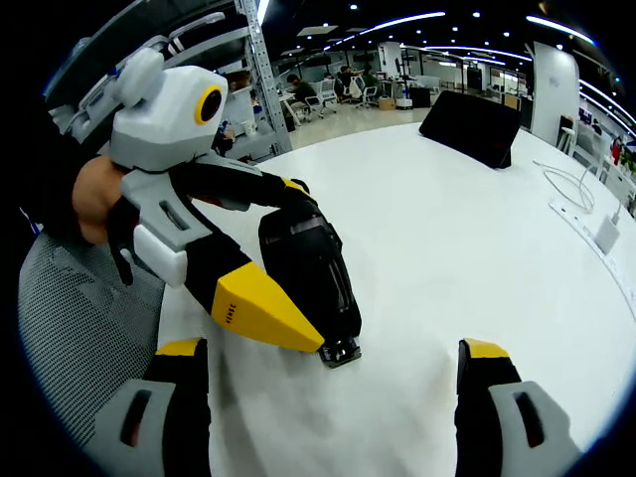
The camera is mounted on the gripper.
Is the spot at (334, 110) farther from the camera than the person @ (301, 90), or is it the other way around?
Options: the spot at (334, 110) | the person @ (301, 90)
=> the spot at (334, 110)
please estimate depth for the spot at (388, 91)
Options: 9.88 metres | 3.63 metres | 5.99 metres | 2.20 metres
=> 3.63 metres
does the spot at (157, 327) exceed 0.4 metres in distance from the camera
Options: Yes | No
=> No
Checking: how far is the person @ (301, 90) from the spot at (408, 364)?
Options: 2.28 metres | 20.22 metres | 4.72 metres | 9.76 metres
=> 4.72 metres
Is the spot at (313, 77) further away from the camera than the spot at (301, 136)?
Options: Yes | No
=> Yes
